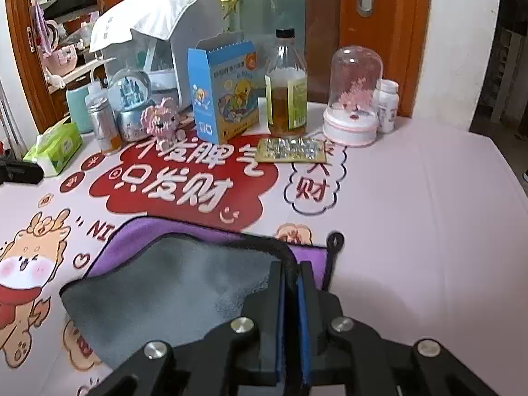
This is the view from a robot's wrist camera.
Q1. depth from camera for the bottle at pixel (287, 79)
No need to be exact. Spell it out.
A1. Four hundred thirty-eight millimetres

Q2. Now find how far the blue carton at pixel (220, 65) is from the bottle at pixel (287, 79). No need to be exact. Spell it out.
A2. One hundred thirteen millimetres

Q3. Let's figure out how wide the bottle at pixel (287, 79) is. No need to be exact. Spell it out.
A3. Seventy-one millimetres

Q4. What's the camera's distance to the blue carton? No need to be exact. Spell it out.
A4. Four hundred fourteen millimetres

